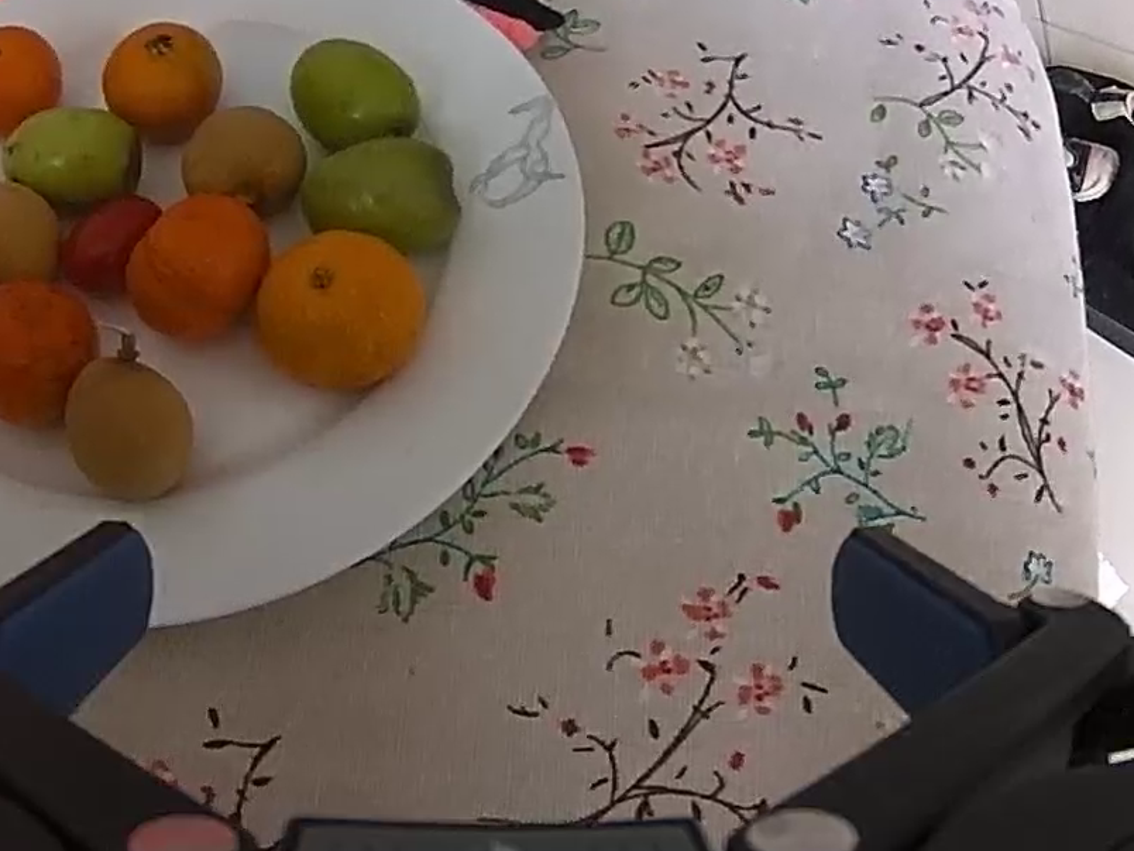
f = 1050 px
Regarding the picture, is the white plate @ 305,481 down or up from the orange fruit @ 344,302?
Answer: down
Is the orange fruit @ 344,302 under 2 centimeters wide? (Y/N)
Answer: N
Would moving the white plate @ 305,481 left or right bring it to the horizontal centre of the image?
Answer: right
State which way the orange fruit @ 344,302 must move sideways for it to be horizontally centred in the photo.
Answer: right
